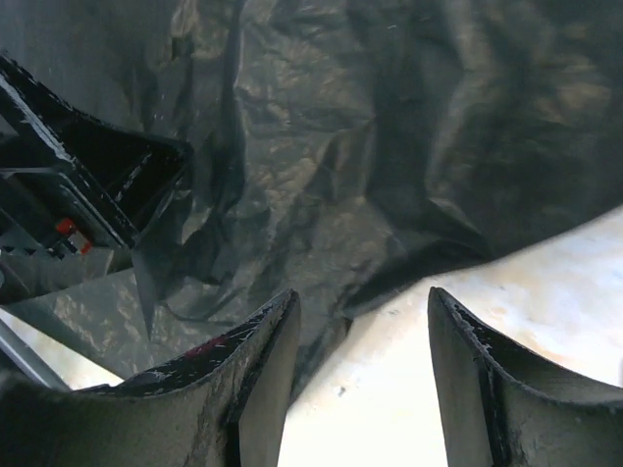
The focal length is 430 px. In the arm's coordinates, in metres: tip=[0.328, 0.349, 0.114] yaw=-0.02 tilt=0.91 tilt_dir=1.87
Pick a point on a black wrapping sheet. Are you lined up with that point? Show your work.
Black wrapping sheet: pixel (416, 131)
Spot straight below the gripper: (412, 278)
Error right in the picture ≈ 0.009 m
Error up in the picture ≈ 0.065 m
Picture right, in the arm's axes = (cos(yaw), sin(yaw)) = (cos(-0.02), sin(-0.02)) = (1.000, -0.020)
Picture up, in the arm's axes = (-sin(yaw), cos(yaw)) = (0.020, 1.000)
Move = error right * picture right + error up * picture up = 0.009 * (1.000, -0.020) + 0.065 * (0.020, 1.000) = (0.010, 0.065) m
Target = tip + move = (0.328, 0.349) + (0.010, 0.065) = (0.338, 0.414) m
Length of the move = sqrt(0.010^2 + 0.065^2) = 0.066 m
Lined up (within 0.02 m)? 0.066 >= 0.02, so no
